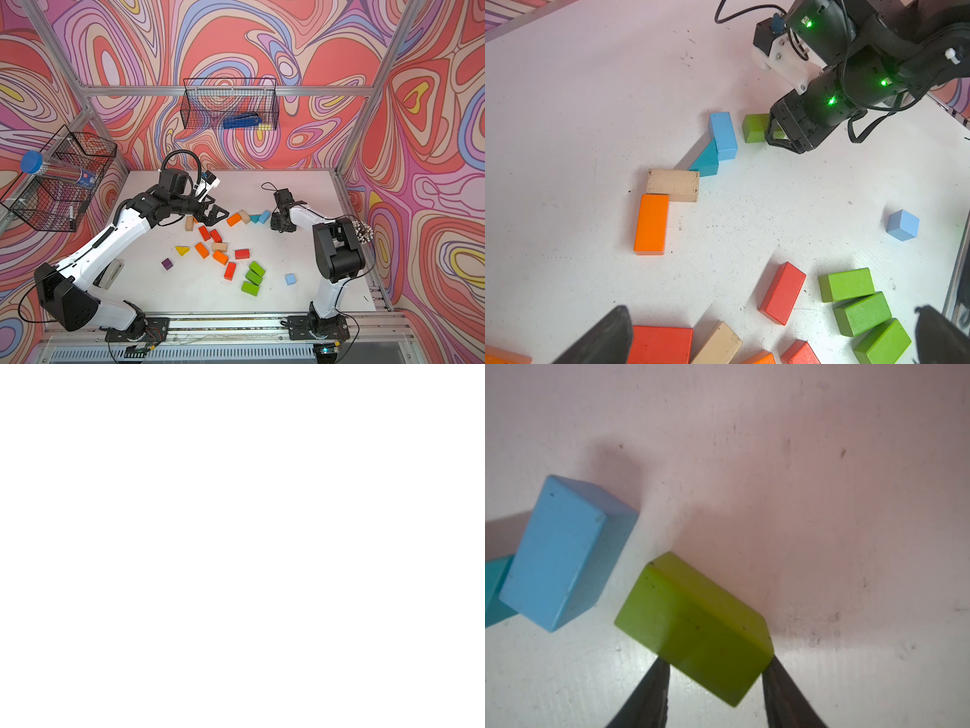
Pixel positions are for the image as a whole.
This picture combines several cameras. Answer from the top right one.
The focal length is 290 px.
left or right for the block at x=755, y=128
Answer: Left
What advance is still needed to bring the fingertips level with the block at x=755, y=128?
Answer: Approximately 320 millimeters
